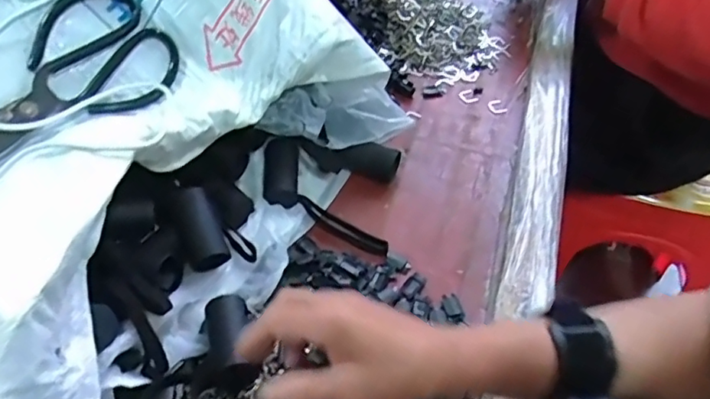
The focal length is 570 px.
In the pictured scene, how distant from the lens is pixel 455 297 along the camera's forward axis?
0.460 m

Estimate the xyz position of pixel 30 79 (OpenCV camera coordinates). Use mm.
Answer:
(-241, -90, 422)

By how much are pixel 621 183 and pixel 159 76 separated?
2.102ft

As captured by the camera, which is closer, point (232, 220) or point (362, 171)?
point (232, 220)

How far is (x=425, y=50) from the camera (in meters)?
0.672

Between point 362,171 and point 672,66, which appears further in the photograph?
point 672,66

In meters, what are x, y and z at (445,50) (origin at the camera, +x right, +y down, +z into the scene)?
(0.108, -0.178, 0.677)

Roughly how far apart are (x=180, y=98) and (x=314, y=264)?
0.172m

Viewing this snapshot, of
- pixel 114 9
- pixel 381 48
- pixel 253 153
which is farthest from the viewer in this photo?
pixel 381 48

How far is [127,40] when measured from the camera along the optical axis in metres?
0.466

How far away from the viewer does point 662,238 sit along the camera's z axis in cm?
83.4

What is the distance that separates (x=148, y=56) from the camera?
0.467 meters

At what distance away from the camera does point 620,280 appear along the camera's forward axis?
4.993 ft

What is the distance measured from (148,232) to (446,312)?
0.821 feet

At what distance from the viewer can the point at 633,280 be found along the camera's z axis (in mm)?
1515

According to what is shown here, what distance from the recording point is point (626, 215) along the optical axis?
0.830m

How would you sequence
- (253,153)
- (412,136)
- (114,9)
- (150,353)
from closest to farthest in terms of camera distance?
(150,353)
(114,9)
(253,153)
(412,136)

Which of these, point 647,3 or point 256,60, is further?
point 647,3

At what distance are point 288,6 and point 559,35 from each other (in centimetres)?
37.5

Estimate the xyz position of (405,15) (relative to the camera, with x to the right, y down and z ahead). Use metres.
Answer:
(0.061, -0.222, 0.684)

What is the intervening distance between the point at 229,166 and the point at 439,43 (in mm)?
315

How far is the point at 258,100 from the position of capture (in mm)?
475

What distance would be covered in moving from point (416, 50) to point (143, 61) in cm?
32.7
